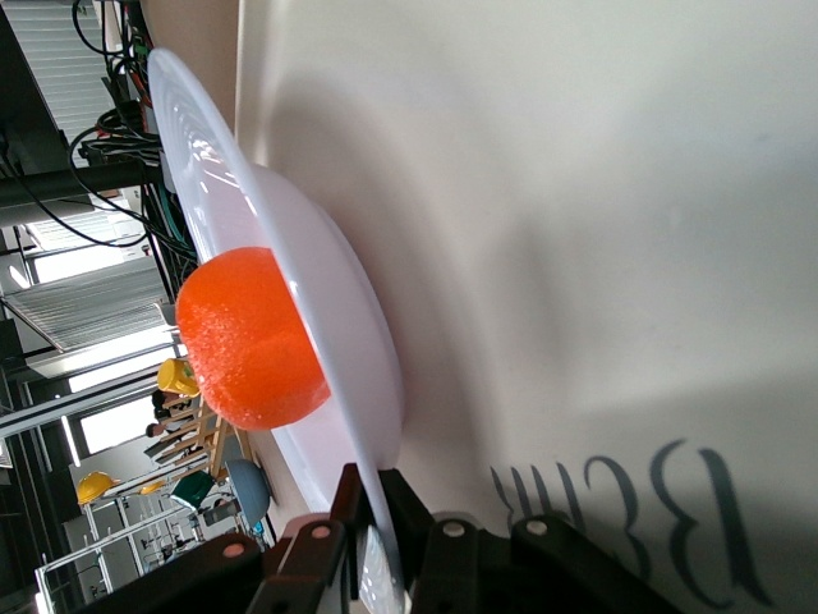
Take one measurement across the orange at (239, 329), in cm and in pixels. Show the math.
Real size ≈ 6.9 cm
Edges: (211, 260), (280, 427)
Apparent size = √((280 - 211)² + (427 - 260)²) = 181 px
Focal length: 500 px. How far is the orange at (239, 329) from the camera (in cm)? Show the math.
Distance = focal length × real size / apparent size = 500 × 6.9 / 181 = 19.1 cm
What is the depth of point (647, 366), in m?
0.087
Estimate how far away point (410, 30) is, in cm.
11.6
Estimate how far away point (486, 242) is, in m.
0.117
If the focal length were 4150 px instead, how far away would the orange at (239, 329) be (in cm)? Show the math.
Distance = focal length × real size / apparent size = 4150 × 6.9 / 181 = 158.2 cm
